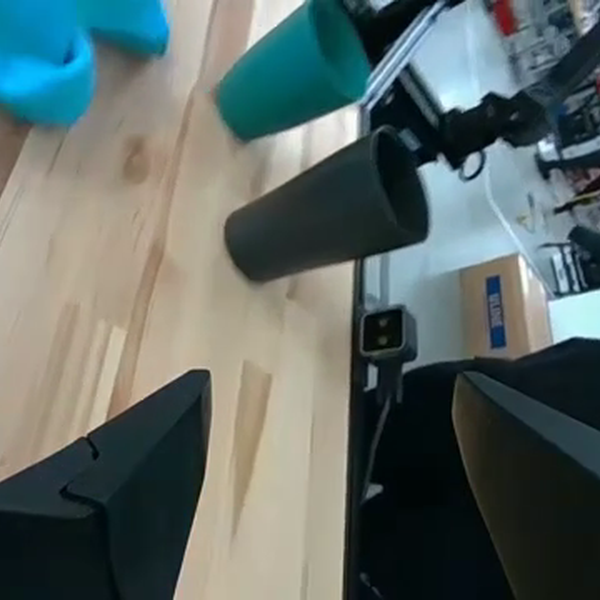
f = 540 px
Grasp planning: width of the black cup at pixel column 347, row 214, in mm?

~64 millimetres

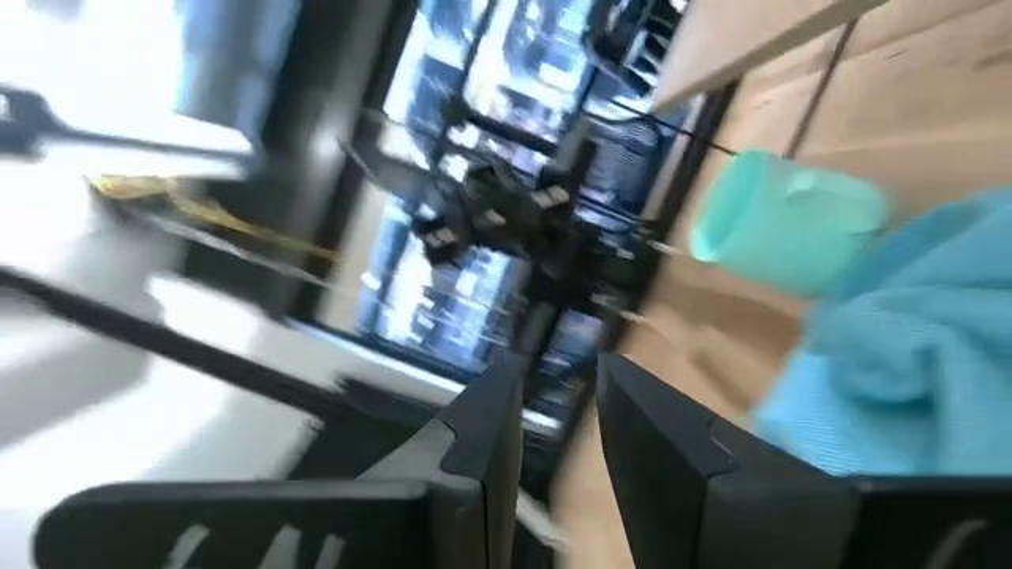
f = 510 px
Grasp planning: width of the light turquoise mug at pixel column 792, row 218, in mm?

~115 millimetres

